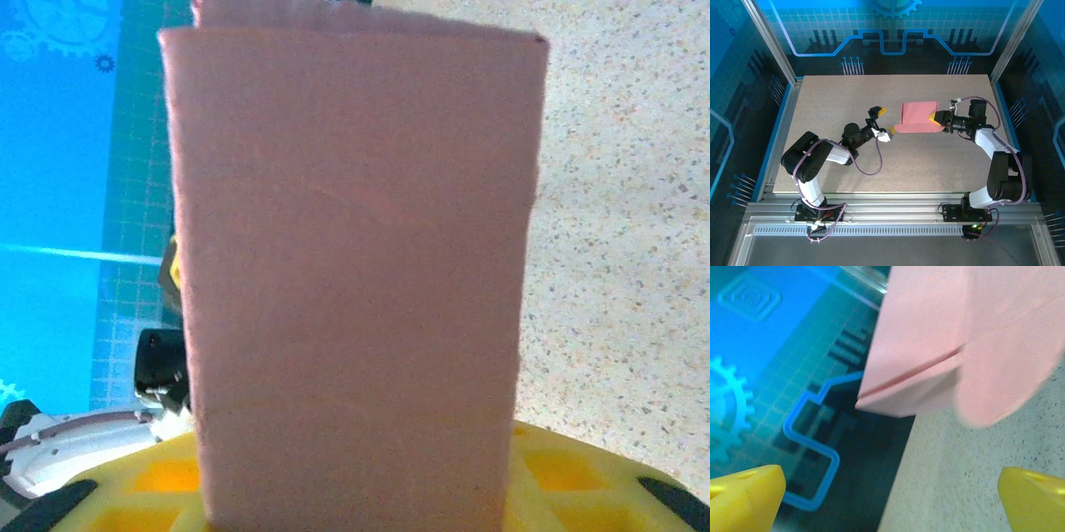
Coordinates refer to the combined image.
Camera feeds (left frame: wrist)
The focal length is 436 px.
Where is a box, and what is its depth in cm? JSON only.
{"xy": [355, 254], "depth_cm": 5.3}
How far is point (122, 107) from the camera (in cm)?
74.1
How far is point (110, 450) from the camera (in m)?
0.389
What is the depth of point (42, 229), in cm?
72.0
